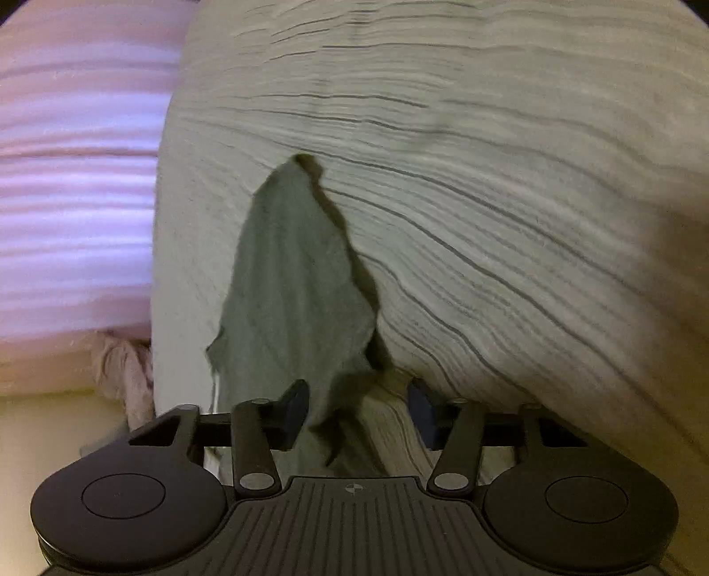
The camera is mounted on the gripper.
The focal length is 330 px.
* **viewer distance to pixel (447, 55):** 106 mm.
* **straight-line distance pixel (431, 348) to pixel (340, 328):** 58 mm.
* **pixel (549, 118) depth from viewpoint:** 82 mm.
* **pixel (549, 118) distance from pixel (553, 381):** 87 mm.
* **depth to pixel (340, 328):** 175 mm.
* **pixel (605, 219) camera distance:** 75 mm.
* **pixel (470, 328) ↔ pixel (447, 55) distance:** 114 mm.
